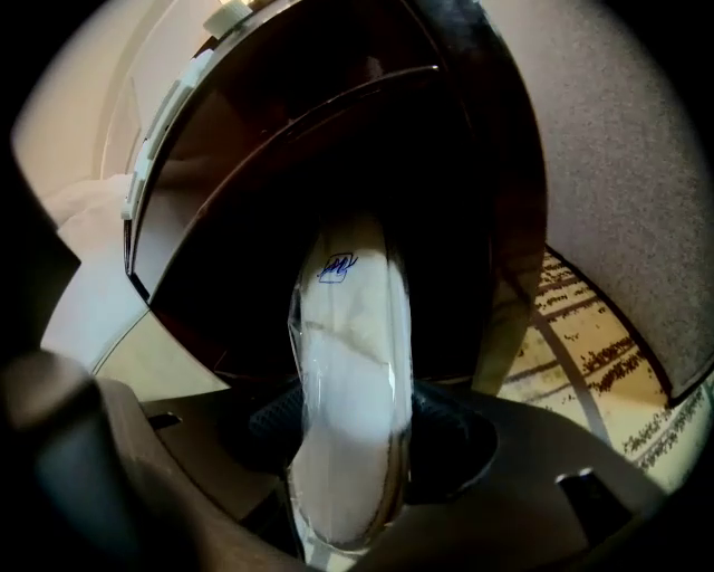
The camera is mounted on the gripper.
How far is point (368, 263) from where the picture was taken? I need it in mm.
97 mm

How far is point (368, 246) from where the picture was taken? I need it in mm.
101 mm

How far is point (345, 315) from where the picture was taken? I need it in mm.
91 mm

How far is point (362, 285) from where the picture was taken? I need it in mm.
94 mm

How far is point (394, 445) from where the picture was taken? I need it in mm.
58 mm

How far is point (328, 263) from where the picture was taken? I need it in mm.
105 mm

